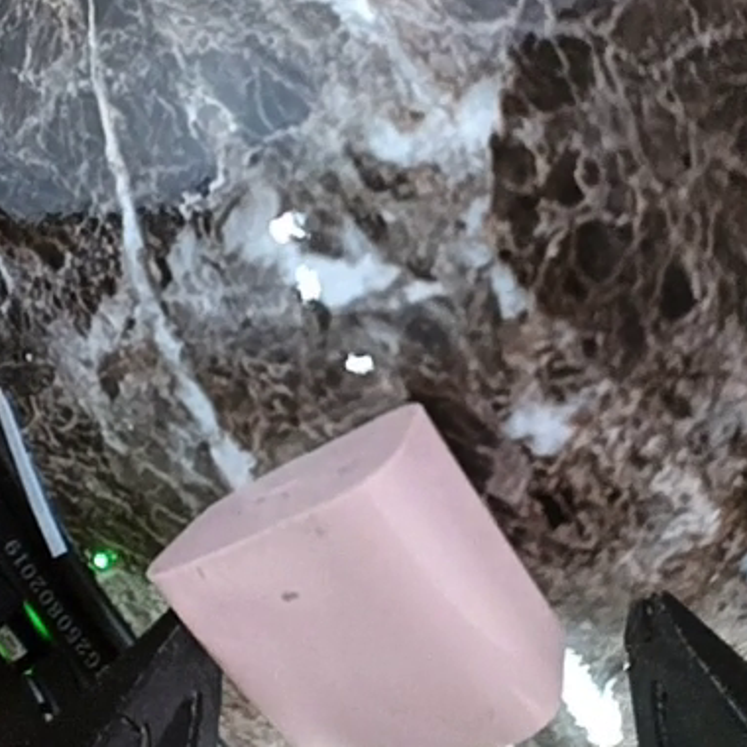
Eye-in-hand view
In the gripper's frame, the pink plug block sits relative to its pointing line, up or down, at 2.7 cm up.
